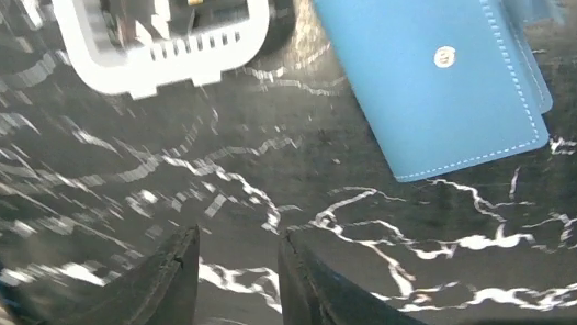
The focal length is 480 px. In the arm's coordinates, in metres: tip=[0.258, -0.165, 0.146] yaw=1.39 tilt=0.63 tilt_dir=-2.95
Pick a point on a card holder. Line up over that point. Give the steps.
Card holder: at (423, 21)
Spot straight below the gripper: (297, 147)
Offset right in the picture ≈ 0.058 m
Offset up in the picture ≈ 0.067 m
Picture right, in the arm's axes = (cos(yaw), sin(yaw)) = (cos(1.39), sin(1.39)) = (0.180, 0.984)
Picture up, in the arm's axes = (-sin(yaw), cos(yaw)) = (-0.984, 0.180)
Move = offset right × picture right + offset up × picture up = 0.058 × (0.180, 0.984) + 0.067 × (-0.984, 0.180) = (-0.055, 0.069) m
Target = tip + move = (0.258, -0.165) + (-0.055, 0.069) = (0.203, -0.096) m
Length of the move = √((-0.055)² + 0.069²) = 0.088 m
Lined up already (within 0.02 m)? 0.088 ≥ 0.02, so no
